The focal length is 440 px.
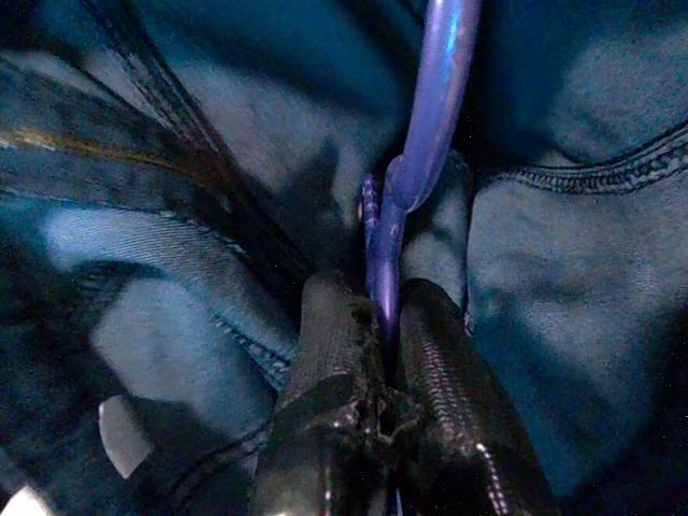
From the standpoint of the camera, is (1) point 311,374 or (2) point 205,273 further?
(2) point 205,273

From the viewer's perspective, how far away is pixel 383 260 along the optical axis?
84mm

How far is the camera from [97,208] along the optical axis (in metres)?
0.101

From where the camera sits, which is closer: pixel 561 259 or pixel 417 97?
pixel 417 97

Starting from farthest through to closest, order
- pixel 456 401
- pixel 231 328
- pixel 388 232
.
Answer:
pixel 231 328, pixel 388 232, pixel 456 401

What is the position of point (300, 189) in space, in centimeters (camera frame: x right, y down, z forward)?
(-1.4, -2.0, 14.2)

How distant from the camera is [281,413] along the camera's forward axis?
0.061 m

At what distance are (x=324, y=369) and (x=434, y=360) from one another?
0.017m

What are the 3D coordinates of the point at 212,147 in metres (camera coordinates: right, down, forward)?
(-0.039, -0.030, 0.129)

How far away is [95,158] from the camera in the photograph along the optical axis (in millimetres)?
103

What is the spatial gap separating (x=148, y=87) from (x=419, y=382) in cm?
10.8

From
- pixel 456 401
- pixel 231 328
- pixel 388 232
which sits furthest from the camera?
pixel 231 328

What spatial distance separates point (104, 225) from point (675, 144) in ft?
0.497

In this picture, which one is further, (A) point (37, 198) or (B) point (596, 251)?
(B) point (596, 251)

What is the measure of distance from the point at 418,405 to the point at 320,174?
0.098 meters

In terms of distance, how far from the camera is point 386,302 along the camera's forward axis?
0.271 ft

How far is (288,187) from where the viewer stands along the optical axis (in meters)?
0.140

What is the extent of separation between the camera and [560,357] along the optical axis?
137 mm

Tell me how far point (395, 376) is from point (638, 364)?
91 mm

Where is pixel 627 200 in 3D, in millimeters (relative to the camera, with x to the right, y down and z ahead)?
(90, -16, 137)

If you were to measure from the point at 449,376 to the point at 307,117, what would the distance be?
102mm

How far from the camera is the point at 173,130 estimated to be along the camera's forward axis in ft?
0.405

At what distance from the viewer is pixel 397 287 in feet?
0.276
